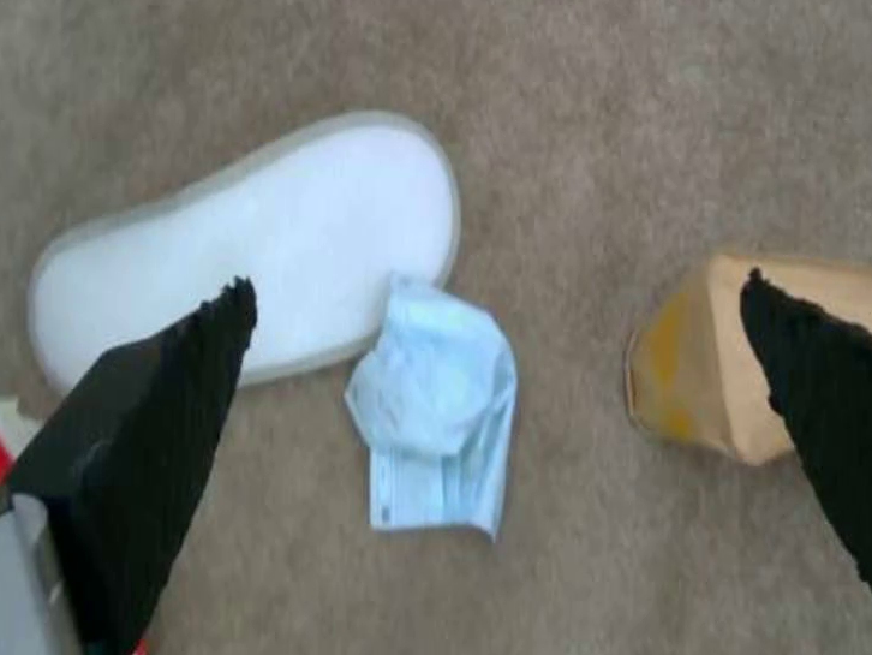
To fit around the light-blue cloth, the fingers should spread 10.2 centimeters.
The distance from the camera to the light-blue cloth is 33.9 centimeters.
